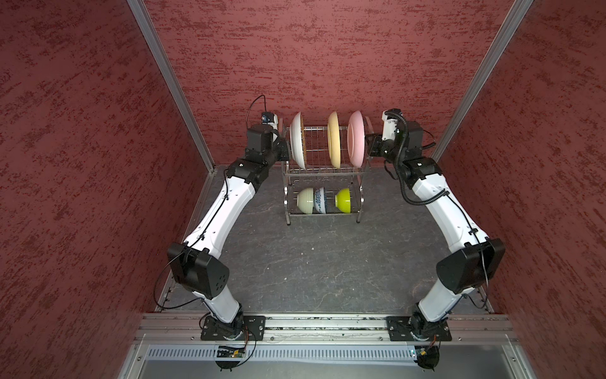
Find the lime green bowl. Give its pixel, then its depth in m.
(343, 198), 0.935 m
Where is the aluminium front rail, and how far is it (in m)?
(299, 338), 0.745 m
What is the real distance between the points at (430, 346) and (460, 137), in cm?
84.7
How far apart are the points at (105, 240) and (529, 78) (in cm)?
132.8
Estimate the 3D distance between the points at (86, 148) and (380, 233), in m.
1.002
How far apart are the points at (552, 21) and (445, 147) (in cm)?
56.2
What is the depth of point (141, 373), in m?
0.690
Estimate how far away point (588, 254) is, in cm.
55.4
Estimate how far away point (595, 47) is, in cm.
54.8
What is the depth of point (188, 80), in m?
0.911
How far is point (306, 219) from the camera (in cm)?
102.7
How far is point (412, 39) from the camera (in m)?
0.789
